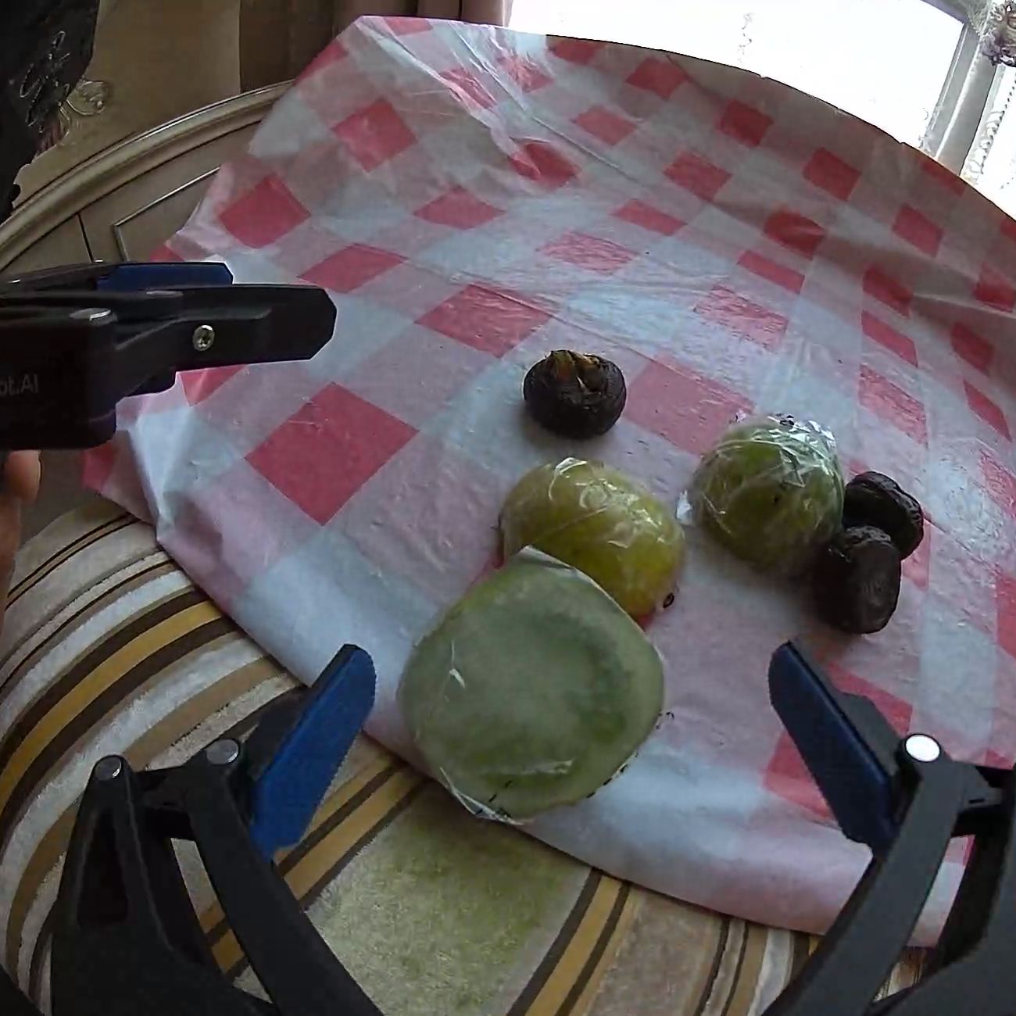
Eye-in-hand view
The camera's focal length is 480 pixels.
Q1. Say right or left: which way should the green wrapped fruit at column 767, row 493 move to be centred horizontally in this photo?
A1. left

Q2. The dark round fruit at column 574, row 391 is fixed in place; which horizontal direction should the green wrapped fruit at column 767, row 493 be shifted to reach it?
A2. left

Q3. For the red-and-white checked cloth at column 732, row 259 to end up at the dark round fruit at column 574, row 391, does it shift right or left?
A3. left

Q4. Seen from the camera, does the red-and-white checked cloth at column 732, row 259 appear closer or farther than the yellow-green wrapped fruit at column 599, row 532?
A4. farther

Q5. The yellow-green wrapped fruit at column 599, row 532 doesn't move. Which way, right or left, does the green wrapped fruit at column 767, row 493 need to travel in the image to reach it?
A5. left

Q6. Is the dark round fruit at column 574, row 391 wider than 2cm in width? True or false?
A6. true

